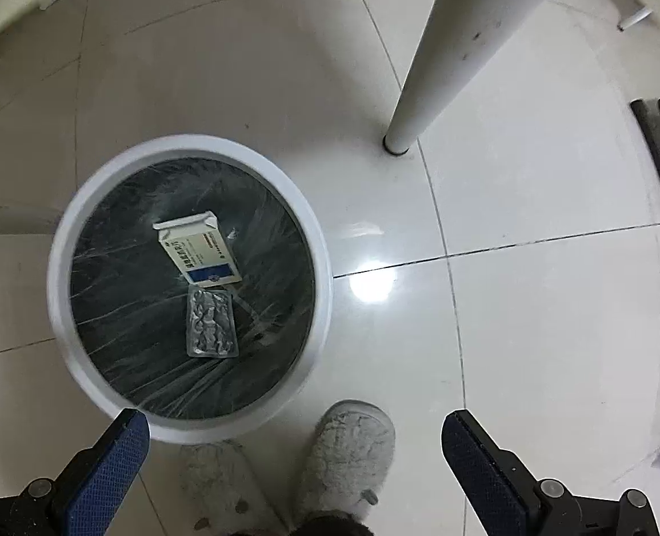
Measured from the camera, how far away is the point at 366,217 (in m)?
0.519

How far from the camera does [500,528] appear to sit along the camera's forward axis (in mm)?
62

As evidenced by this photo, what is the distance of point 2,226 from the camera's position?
334mm

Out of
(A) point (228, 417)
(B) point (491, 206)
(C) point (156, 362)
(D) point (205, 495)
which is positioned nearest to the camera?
(A) point (228, 417)

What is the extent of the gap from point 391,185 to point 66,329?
1.525 feet

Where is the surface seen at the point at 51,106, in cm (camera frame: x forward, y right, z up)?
(51.6, -57.4, 37.7)

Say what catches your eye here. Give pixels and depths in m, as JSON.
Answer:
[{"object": "white bin", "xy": [68, 324], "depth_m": 0.256}, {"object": "crinkled foil blister pack", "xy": [211, 324], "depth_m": 0.433}, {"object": "medicine box", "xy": [200, 254], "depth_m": 0.409}, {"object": "lined bin", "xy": [68, 290], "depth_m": 0.263}]

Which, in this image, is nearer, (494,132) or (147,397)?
(147,397)

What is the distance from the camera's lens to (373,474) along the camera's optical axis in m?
0.471

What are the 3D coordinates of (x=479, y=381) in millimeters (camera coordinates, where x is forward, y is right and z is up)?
(515, 248, -177)

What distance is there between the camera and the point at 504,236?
0.523m

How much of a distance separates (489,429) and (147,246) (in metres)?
0.594

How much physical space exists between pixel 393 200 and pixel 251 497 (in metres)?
0.516

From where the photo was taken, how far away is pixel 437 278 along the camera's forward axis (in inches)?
20.41

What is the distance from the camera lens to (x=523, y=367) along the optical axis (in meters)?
0.518

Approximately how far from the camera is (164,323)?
390 mm

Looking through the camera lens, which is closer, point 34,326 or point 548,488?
point 548,488

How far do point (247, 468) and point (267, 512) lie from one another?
0.283 ft
